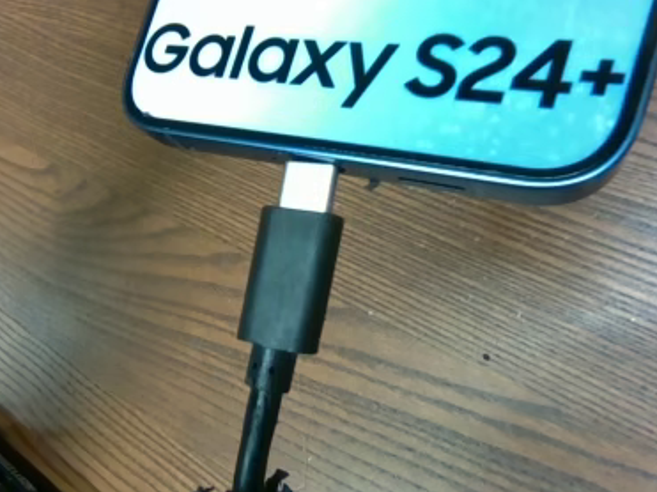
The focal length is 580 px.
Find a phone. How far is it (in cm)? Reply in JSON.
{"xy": [475, 96], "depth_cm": 7.2}
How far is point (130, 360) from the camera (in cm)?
37.1
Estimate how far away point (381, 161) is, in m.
0.076
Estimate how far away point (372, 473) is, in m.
0.284
